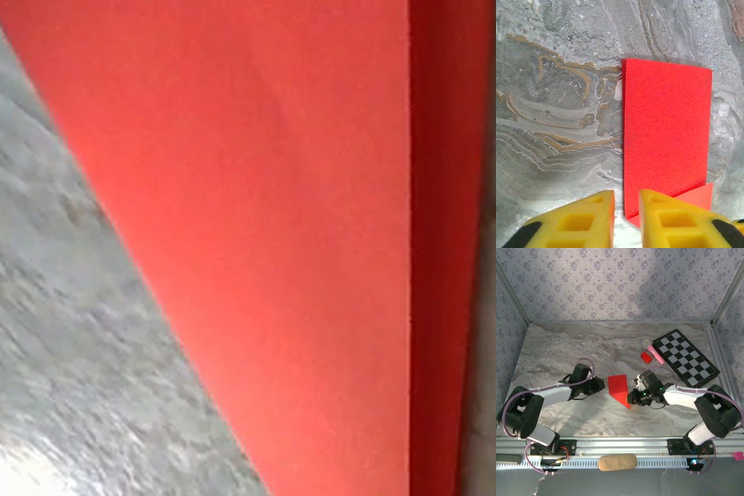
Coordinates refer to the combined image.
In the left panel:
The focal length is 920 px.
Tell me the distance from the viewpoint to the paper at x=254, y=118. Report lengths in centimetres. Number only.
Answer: 11.0
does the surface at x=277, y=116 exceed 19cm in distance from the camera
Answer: no
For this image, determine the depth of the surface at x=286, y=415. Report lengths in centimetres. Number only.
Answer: 12.0
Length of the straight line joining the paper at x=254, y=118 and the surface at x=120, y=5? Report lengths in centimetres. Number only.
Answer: 2.7
